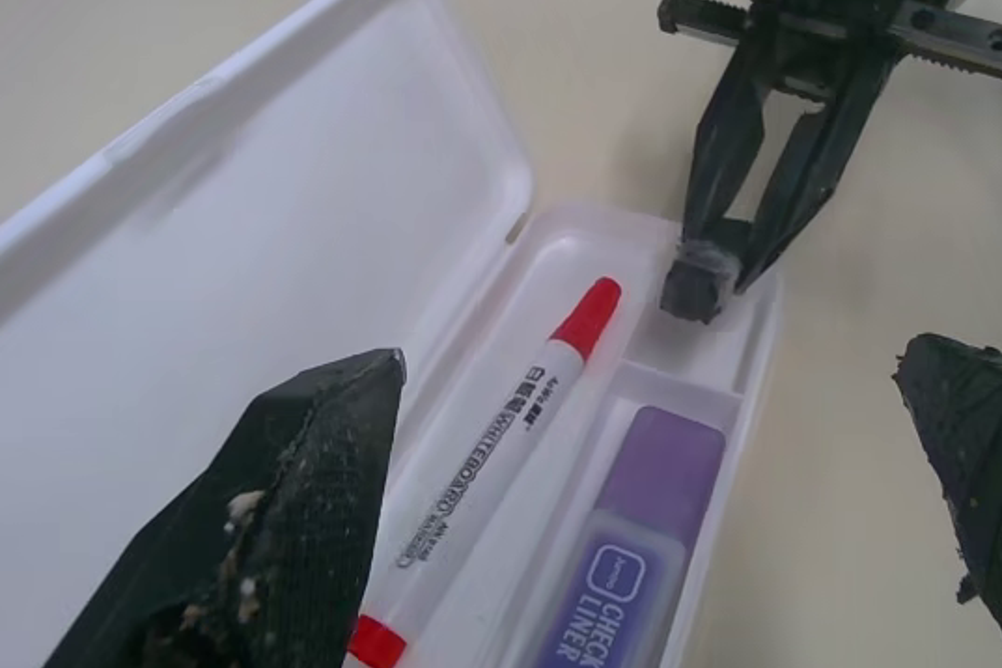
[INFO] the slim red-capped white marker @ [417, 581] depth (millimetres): 185
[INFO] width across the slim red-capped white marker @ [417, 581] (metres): 0.015
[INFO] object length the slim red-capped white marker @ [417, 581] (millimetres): 132
